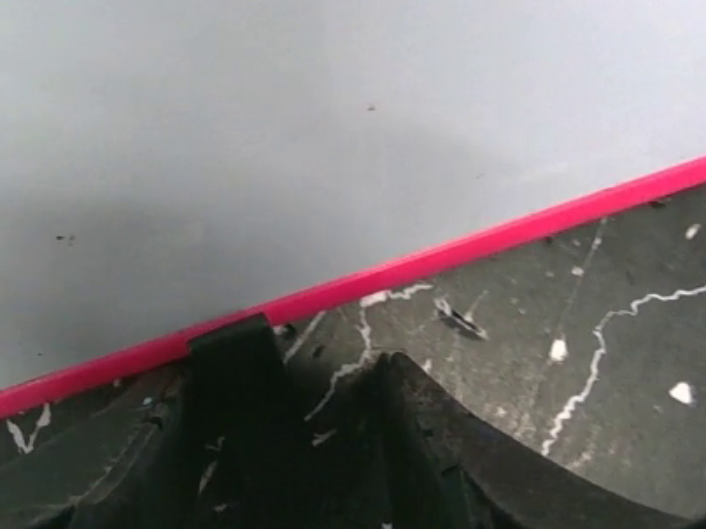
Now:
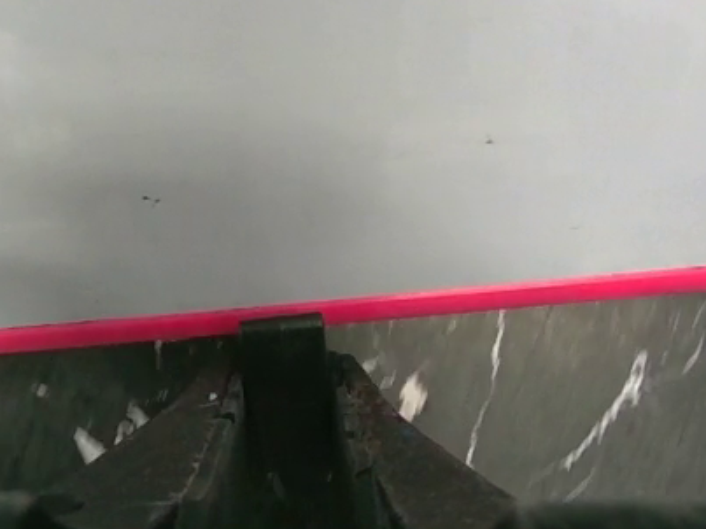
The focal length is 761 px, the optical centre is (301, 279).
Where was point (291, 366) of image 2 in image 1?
moved
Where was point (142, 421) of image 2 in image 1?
on the gripper
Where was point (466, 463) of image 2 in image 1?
on the gripper
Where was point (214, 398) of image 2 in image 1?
on the gripper
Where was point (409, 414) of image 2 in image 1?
on the gripper
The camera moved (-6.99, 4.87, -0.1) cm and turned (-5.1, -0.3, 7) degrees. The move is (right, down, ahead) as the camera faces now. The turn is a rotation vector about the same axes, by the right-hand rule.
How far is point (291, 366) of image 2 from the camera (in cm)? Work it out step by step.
Same point in image 1: it moved, so can't triangulate
Depth by eye: about 14.1 cm
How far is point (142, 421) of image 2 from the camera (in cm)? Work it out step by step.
Same point in image 1: it moves with the camera, so can't triangulate
Depth by eye: about 10.5 cm
